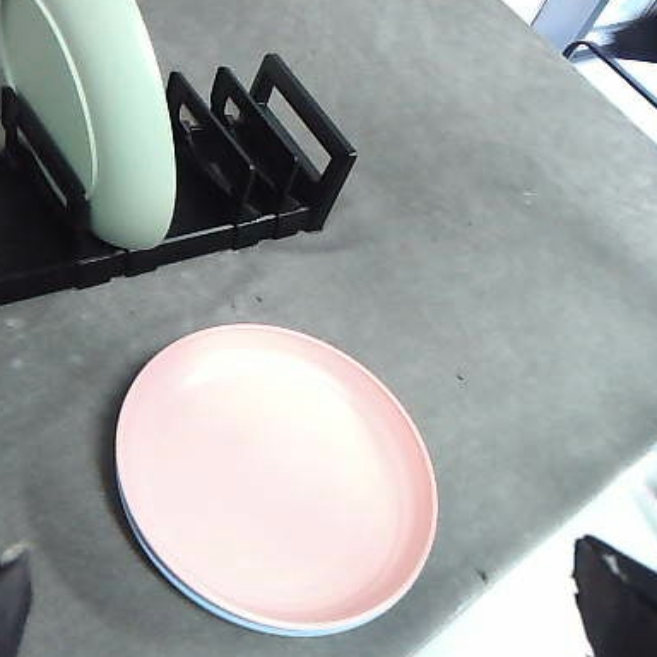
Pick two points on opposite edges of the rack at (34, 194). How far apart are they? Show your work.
Actual size ~ 13.1 cm
Opposite edges: (7, 88), (59, 290)
Size in pixels = sqrt((59 - 7)**2 + (290 - 88)**2) = 209 px
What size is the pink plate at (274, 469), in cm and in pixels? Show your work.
Actual size ~ 20.0 cm
Opposite edges: (156, 357), (398, 599)
Size in pixels = sqrt((398 - 156)**2 + (599 - 357)**2) = 342 px
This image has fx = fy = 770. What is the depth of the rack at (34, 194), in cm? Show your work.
Distance = focal length * actual size / size in pixels = 770 * 13.1 / 209 = 48.3 cm
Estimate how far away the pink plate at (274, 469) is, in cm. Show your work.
Distance = focal length * actual size / size in pixels = 770 * 20.0 / 342 = 45.0 cm
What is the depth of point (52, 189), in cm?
52.1
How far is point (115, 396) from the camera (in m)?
0.48
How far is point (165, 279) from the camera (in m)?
0.55
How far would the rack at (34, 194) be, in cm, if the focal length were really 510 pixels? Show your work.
Distance = focal length * actual size / size in pixels = 510 * 13.1 / 209 = 32.0 cm
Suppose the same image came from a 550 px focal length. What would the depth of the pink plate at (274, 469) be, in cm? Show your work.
Distance = focal length * actual size / size in pixels = 550 * 20.0 / 342 = 32.2 cm
